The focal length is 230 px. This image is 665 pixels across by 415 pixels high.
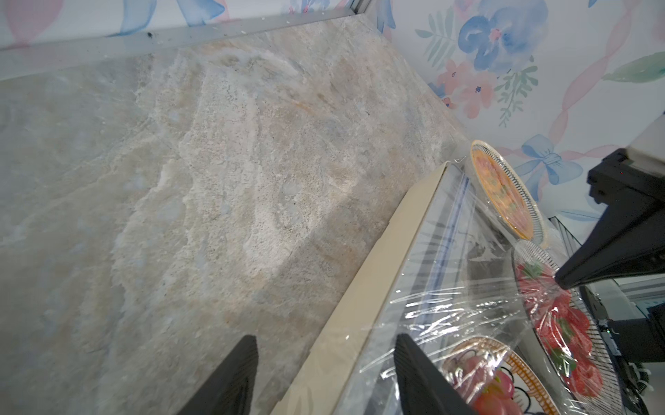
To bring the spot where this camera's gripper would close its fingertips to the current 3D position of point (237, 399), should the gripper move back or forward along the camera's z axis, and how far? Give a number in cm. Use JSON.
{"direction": "back", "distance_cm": 2.2}

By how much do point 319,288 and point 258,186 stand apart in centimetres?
9.1

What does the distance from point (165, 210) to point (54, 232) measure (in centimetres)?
4.8

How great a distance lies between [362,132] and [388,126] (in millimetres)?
72

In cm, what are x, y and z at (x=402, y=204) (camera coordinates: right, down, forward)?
(8.5, -0.7, 26.5)

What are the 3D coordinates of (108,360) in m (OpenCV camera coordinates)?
(-0.103, 0.066, 0.109)

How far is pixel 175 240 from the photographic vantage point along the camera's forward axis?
144 millimetres

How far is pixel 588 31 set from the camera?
44.2cm

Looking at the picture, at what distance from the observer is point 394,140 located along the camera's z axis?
0.347 meters

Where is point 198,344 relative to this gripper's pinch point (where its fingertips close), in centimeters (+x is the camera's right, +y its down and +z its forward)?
(-7.1, 1.9, 3.3)

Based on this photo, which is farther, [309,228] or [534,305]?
[534,305]

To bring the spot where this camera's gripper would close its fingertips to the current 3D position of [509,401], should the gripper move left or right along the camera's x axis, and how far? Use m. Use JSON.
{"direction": "right", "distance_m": 0.135}

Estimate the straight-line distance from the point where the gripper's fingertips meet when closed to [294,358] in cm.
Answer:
7.0

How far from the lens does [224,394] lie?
0.211 feet

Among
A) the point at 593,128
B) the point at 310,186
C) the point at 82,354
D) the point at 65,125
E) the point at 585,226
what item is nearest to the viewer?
the point at 82,354

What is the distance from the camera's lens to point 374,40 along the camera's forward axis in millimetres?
492

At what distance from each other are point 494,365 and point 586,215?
69.7 centimetres

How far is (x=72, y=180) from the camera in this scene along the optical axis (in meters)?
0.131

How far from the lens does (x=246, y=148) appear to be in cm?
20.2

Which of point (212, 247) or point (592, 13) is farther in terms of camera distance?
point (592, 13)

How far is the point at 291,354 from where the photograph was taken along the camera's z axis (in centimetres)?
15.0

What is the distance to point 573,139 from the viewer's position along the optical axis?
536 millimetres

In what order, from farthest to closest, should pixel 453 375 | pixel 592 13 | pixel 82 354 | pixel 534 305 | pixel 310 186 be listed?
1. pixel 592 13
2. pixel 534 305
3. pixel 310 186
4. pixel 453 375
5. pixel 82 354

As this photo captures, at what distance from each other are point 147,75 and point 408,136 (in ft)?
1.099

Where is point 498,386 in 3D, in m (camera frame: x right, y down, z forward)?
(0.129, 0.123, 0.174)

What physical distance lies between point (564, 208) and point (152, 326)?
88.2 cm

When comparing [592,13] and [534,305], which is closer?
[534,305]
